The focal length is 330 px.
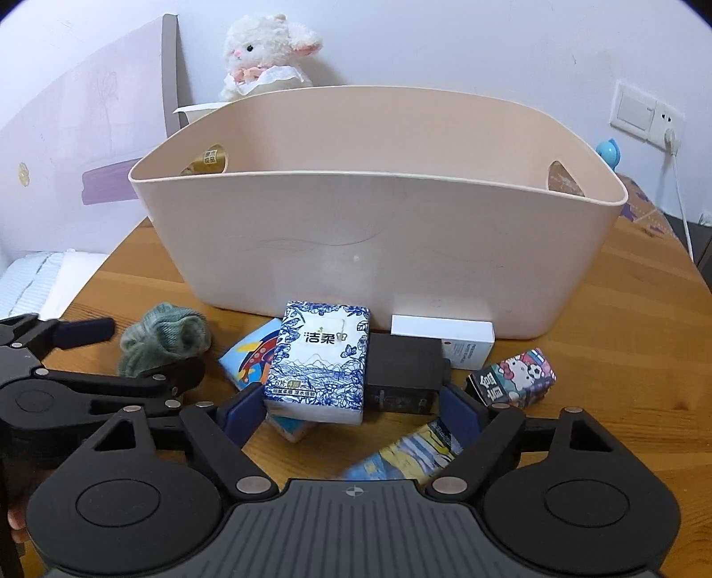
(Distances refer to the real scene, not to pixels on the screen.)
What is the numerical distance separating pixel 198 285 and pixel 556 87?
578 mm

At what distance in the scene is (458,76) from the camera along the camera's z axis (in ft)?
1.357

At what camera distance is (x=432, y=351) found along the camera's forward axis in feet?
0.563

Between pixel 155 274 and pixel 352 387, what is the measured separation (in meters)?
0.239

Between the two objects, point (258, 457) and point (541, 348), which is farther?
point (541, 348)

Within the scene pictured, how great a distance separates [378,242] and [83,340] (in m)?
0.203

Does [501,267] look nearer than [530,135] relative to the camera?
Yes

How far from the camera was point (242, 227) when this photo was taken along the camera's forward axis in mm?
164

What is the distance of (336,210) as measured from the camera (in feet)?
0.475

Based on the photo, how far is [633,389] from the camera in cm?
17.4

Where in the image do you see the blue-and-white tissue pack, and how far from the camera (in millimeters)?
(323, 360), 160 millimeters

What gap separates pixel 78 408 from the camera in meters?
0.092

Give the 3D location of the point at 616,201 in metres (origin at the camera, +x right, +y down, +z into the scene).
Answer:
(0.137, -0.059, 0.127)

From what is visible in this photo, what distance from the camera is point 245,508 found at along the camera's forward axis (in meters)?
0.050

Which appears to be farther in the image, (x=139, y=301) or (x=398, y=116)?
(x=398, y=116)

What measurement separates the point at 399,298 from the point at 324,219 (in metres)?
0.065

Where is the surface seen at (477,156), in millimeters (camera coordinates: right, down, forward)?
(122, -156, 289)

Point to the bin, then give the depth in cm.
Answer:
[378,249], 16.1 cm

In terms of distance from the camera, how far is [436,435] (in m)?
0.149
